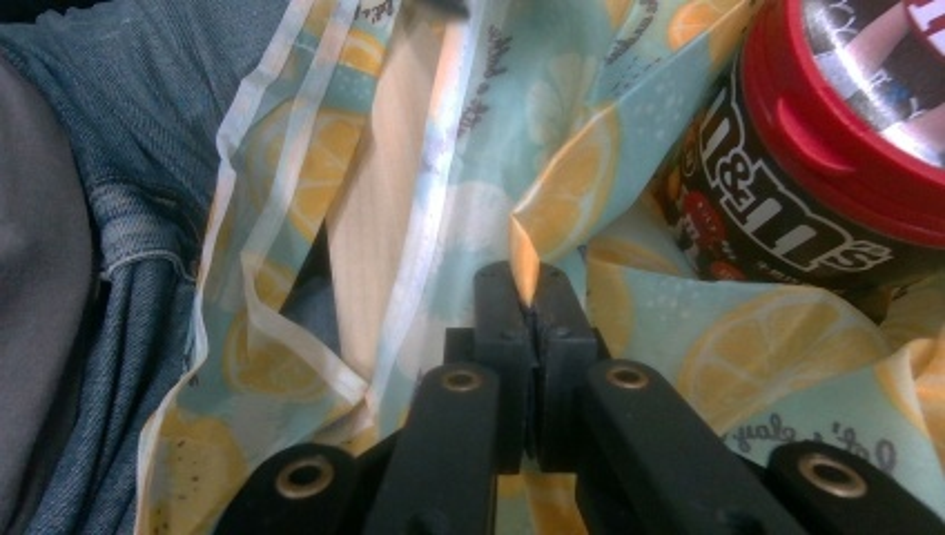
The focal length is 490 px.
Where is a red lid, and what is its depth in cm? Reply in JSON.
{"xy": [863, 177], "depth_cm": 7.6}
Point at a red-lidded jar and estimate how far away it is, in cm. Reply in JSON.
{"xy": [801, 183], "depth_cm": 8.6}
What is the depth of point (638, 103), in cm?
8.8
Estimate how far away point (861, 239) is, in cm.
8.6
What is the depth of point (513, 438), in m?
0.075
